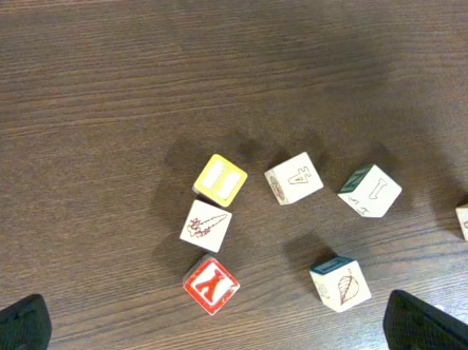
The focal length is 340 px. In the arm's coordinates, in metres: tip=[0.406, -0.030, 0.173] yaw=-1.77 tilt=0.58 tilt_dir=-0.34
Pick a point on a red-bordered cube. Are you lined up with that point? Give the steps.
Red-bordered cube: pixel (210, 284)
Going straight down, the gripper lands at: (198, 263)
Gap right in the image ≈ 0.009 m
Gap up in the image ≈ -0.014 m
Image right, in the arm's axes = (cos(yaw), sin(yaw)) = (cos(-1.77), sin(-1.77)) = (-0.198, -0.980)
Image up, in the arm's axes = (-sin(yaw), cos(yaw)) = (0.980, -0.198)
Move = gap right × image right + gap up × image up = 0.009 × (-0.198, -0.980) + (-0.014) × (0.980, -0.198) = (-0.016, -0.006) m
New position = tip + move = (0.406, -0.030) + (-0.016, -0.006) = (0.390, -0.036) m
Length of the move = √((-0.016)² + (-0.006)²) = 0.017 m
Lined up (within 0.02 m)? 0.017 < 0.02, so yes
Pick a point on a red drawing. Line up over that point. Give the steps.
Red drawing: pixel (195, 227)
Going straight down, the gripper lands at: (198, 263)
Gap right in the image ≈ -0.002 m
Gap up in the image ≈ 0.026 m
Image right, in the arm's axes = (cos(yaw), sin(yaw)) = (cos(-1.77), sin(-1.77)) = (-0.198, -0.980)
Image up, in the arm's axes = (-sin(yaw), cos(yaw)) = (0.980, -0.198)
Move = gap right × image right + gap up × image up = -0.002 × (-0.198, -0.980) + 0.026 × (0.980, -0.198) = (0.026, -0.003) m
New position = tip + move = (0.406, -0.030) + (0.026, -0.003) = (0.432, -0.033) m
Length of the move = √(0.026² + (-0.003)²) = 0.026 m
Already lined up (within 0.02 m)? 0.026 ≥ 0.02, so no
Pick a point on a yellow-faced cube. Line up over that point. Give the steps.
Yellow-faced cube: pixel (222, 178)
Going straight down, the gripper lands at: (198, 263)
Gap right in the image ≈ 0.016 m
Gap up in the image ≈ 0.062 m
Image right, in the arm's axes = (cos(yaw), sin(yaw)) = (cos(-1.77), sin(-1.77)) = (-0.198, -0.980)
Image up, in the arm's axes = (-sin(yaw), cos(yaw)) = (0.980, -0.198)
Move = gap right × image right + gap up × image up = 0.016 × (-0.198, -0.980) + 0.062 × (0.980, -0.198) = (0.058, -0.028) m
New position = tip + move = (0.406, -0.030) + (0.058, -0.028) = (0.464, -0.058) m
Length of the move = √(0.058² + (-0.028)²) = 0.064 m
Already lined up (within 0.02 m)? 0.064 ≥ 0.02, so no
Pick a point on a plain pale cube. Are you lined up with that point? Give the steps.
Plain pale cube: pixel (370, 191)
Going straight down, the gripper lands at: (198, 263)
Gap right in the image ≈ 0.131 m
Gap up in the image ≈ 0.056 m
Image right, in the arm's axes = (cos(yaw), sin(yaw)) = (cos(-1.77), sin(-1.77)) = (-0.198, -0.980)
Image up, in the arm's axes = (-sin(yaw), cos(yaw)) = (0.980, -0.198)
Move = gap right × image right + gap up × image up = 0.131 × (-0.198, -0.980) + 0.056 × (0.980, -0.198) = (0.029, -0.139) m
New position = tip + move = (0.406, -0.030) + (0.029, -0.139) = (0.435, -0.169) m
Length of the move = √(0.029² + (-0.139)²) = 0.142 m
Lined up (within 0.02 m)? 0.142 ≥ 0.02, so no
